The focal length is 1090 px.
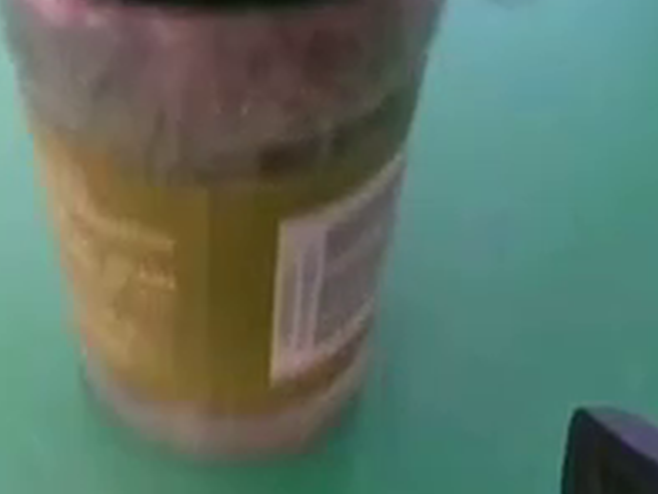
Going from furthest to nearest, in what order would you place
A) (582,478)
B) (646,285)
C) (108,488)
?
(646,285) → (108,488) → (582,478)

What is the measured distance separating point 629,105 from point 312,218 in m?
0.105

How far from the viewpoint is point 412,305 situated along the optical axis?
170 mm

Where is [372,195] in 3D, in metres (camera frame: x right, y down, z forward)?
(0.004, -0.005, 0.113)

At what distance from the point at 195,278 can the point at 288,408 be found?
35 millimetres

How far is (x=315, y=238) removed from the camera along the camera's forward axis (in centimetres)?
11.1

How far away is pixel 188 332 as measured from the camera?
122 millimetres

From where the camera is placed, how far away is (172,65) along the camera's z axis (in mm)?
88

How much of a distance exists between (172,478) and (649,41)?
11.8 cm

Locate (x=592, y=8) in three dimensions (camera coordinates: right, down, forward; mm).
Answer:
(47, -44, 209)

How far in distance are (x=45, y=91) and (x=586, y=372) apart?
9.9cm

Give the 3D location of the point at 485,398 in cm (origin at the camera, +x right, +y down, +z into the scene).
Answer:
(2.2, 2.2, 16.2)

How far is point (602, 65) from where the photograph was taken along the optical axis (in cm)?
20.2

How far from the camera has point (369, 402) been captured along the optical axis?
160 mm

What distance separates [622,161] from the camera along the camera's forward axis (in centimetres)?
18.9

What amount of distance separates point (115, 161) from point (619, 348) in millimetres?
96

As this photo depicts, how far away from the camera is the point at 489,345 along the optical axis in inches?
6.57

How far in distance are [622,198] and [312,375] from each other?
0.073 meters

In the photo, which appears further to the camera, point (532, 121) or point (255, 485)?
point (532, 121)

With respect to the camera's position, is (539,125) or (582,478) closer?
(582,478)

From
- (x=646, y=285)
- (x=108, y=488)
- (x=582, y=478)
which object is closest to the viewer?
(x=582, y=478)

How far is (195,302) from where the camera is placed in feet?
0.380

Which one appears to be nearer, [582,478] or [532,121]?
[582,478]
